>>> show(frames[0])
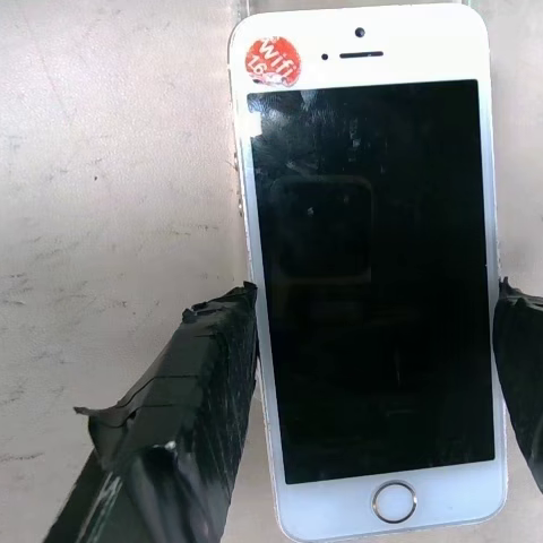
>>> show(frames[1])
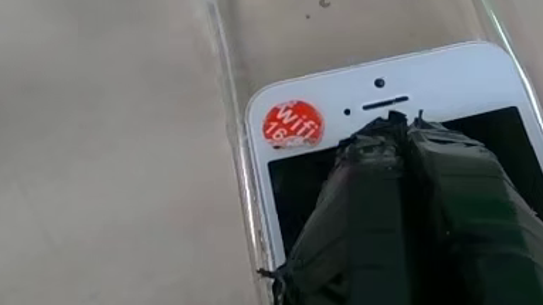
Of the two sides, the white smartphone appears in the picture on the right.
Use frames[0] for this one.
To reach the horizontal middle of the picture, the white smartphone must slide left.
